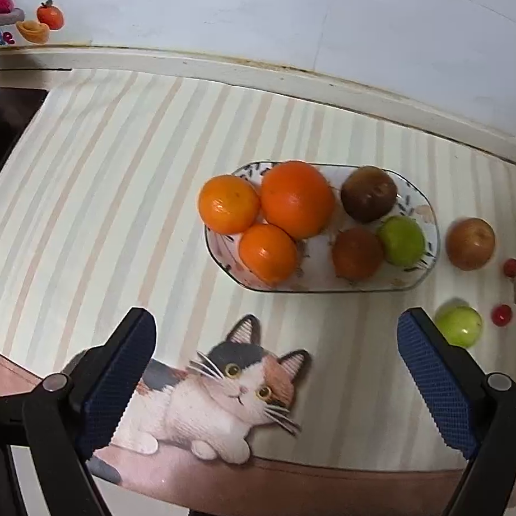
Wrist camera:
[request] In the camera's view, which way would the green apple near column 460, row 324 need to slide to line up with the cat: right or left?
[reply] left
[request] If the arm carries something sideways from the cat to the green apple, which direction does it move across the picture, left or right?
[reply] right
[request] Sorting by position in the frame with the highest in the image listed first, which of the cat or the dark brown fruit near column 370, row 190 comes first?
[reply] the dark brown fruit
[request] Would the dark brown fruit near column 370, row 190 have a smaller row number than the cat in an image array where row 0 is the top?
[reply] yes
